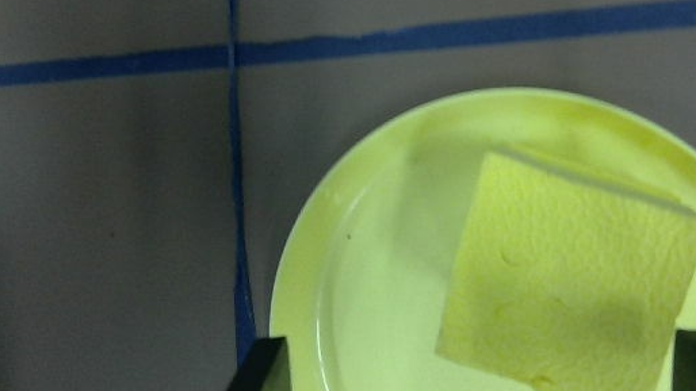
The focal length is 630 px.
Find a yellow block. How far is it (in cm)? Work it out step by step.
Location: (573, 287)
Edge pixels: (534, 389), (598, 187)
Apparent span = sqrt((598 - 534)^2 + (389 - 187)^2) = 212 px
True span: about 6.1 cm
Distance from the camera = focal length * true span / apparent span = 630 * 6.1 / 212 = 18.1 cm
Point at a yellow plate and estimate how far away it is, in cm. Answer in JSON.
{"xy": [345, 298], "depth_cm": 25.4}
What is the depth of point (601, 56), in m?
0.233
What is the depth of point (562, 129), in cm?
23.0
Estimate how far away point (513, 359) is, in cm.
18.0
